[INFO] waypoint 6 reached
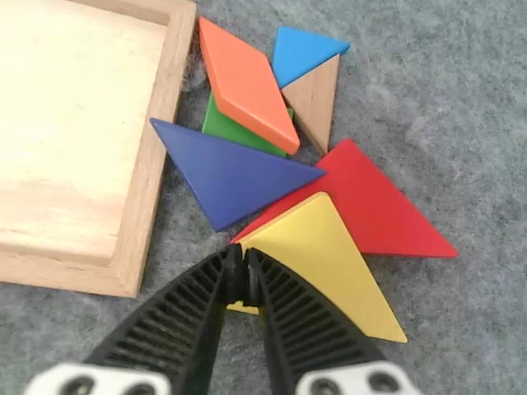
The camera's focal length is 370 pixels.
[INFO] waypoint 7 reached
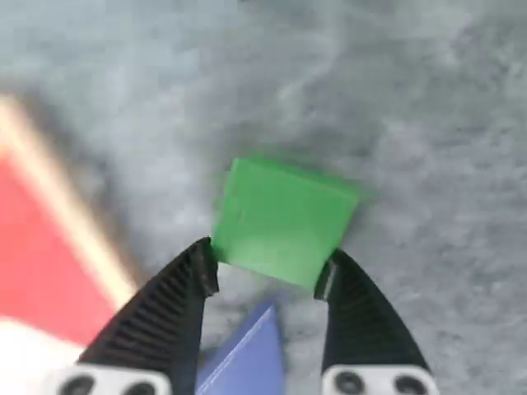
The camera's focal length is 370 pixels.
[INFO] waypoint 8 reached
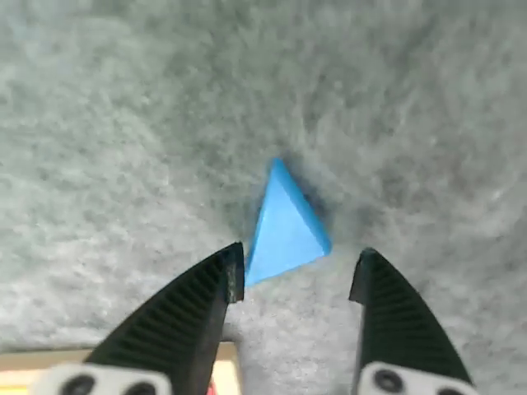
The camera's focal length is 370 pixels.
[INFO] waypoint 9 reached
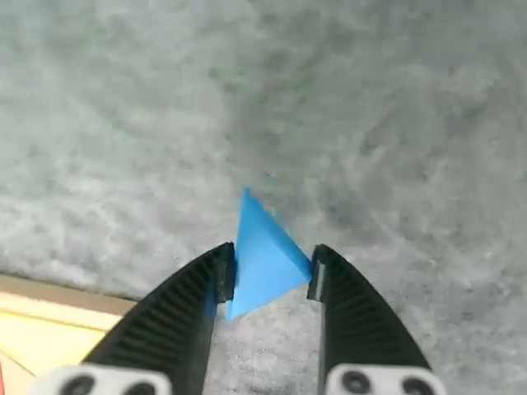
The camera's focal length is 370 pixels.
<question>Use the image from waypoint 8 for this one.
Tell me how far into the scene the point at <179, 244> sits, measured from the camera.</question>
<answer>Roughly 12.7 cm.</answer>
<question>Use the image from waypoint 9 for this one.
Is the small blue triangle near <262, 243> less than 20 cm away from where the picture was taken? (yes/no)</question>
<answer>Yes.</answer>
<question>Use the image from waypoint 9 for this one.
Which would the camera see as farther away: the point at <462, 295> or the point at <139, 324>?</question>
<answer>The point at <462, 295>.</answer>
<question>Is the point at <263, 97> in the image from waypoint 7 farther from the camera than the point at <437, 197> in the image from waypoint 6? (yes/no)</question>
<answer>No.</answer>
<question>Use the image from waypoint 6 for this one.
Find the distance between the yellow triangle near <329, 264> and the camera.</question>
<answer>Roughly 13.8 cm.</answer>
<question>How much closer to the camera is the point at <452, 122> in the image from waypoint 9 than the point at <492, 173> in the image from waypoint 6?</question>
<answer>6.6 cm.</answer>
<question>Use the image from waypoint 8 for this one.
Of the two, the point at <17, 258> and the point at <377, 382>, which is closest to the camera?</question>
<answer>The point at <377, 382>.</answer>
